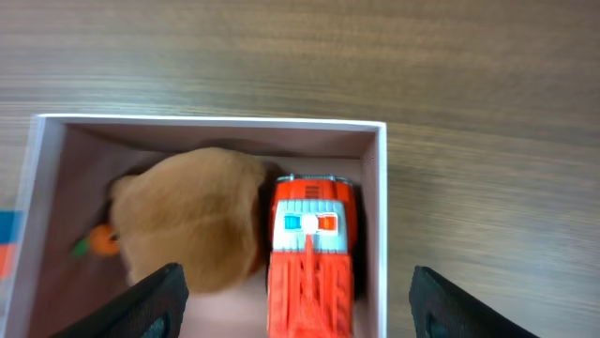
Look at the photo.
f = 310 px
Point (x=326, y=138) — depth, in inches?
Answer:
7.0 inches.
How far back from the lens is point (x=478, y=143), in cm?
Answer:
23.8 centimetres.
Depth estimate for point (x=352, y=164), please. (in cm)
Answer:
23.7 centimetres.
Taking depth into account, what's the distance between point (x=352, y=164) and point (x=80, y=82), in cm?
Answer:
25.5 centimetres.
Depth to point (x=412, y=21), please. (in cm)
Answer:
25.8 centimetres.
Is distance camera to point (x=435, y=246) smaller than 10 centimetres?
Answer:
No.
